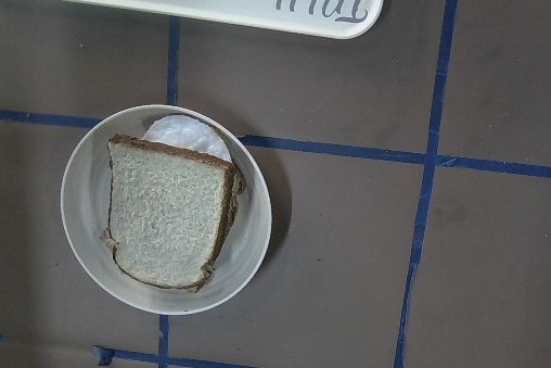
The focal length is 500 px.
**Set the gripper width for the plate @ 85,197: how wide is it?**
19.8 cm

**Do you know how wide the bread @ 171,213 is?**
11.1 cm

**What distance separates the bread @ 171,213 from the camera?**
46.3 cm

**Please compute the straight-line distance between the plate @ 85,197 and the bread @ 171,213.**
9.6 cm

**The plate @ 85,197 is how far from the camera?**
48.6 cm

